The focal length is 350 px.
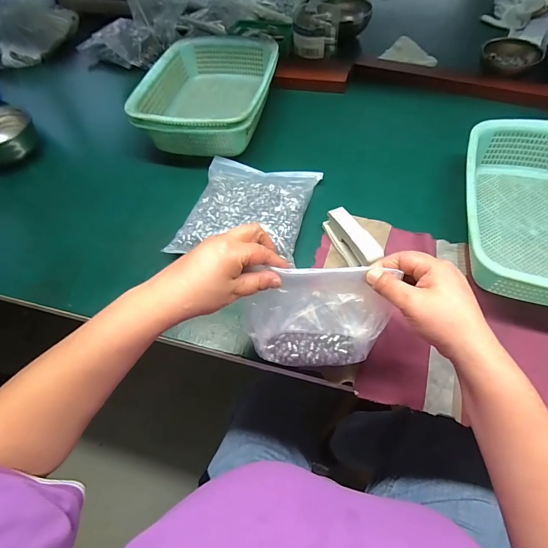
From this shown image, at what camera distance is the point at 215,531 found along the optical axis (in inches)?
8.92

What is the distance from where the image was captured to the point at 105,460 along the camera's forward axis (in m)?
0.674

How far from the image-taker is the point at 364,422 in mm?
744

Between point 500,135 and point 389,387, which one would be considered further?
point 500,135

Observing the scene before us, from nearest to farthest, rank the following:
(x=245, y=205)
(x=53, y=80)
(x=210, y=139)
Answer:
(x=245, y=205)
(x=210, y=139)
(x=53, y=80)

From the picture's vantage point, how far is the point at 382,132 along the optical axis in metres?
0.666

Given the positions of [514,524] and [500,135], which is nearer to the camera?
[514,524]

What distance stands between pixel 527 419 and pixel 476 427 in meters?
0.044

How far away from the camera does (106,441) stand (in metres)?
0.679

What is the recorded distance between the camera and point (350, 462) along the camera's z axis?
0.743m

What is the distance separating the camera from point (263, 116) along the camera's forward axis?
0.651m

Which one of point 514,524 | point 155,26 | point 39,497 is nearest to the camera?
point 39,497

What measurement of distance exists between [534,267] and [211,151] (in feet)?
1.686

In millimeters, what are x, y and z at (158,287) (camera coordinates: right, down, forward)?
(-97, 12, 290)

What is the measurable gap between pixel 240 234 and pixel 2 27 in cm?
95.0

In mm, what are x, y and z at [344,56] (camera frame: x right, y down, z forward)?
(152, -468, 743)

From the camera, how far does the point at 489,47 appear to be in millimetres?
680

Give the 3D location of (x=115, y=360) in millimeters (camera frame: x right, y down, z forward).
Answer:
(-128, 70, 278)

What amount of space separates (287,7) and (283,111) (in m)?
0.392

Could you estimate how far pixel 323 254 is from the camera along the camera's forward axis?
1.626 ft

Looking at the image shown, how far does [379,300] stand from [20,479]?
316mm

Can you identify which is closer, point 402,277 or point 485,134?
point 402,277

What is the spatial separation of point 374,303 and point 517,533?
0.684ft
